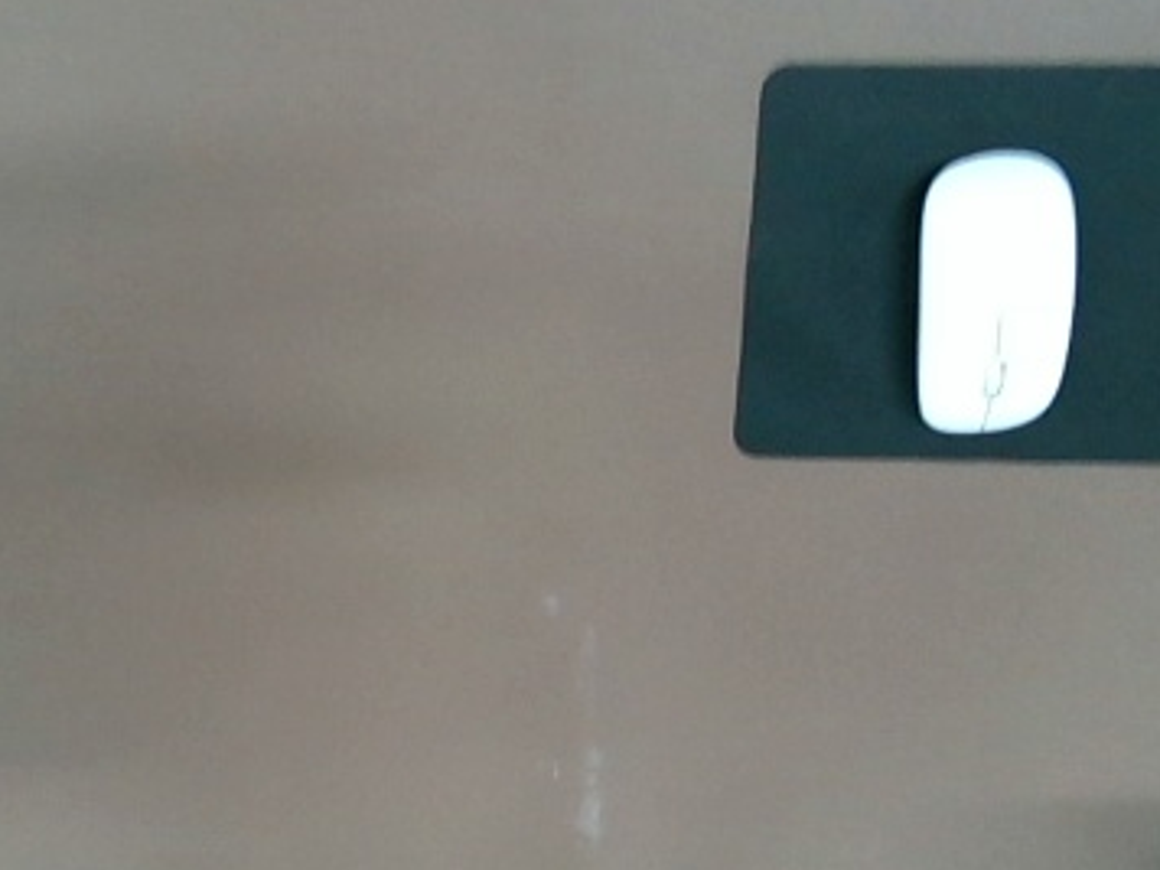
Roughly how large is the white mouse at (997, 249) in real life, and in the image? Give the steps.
Actual size ≈ 11.0 cm
Endpoints: (997, 151), (997, 431)
Size in pixels = 431 − 151 = 280 px
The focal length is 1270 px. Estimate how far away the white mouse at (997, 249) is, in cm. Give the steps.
Depth = focal length × actual size / size in pixels = 1270 × 11.0 / 280 = 49.9 cm
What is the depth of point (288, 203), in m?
0.514
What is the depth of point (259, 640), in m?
0.595
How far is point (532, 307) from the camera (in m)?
0.524
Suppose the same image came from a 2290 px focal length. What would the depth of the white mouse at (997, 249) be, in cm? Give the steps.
Depth = focal length × actual size / size in pixels = 2290 × 11.0 / 280 = 90.0 cm
